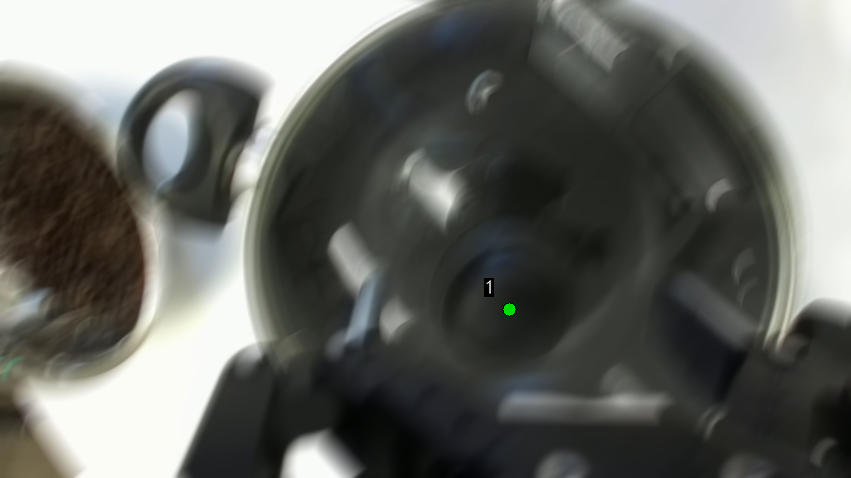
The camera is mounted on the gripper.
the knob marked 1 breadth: 2.2 inches.
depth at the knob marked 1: 6.9 inches.
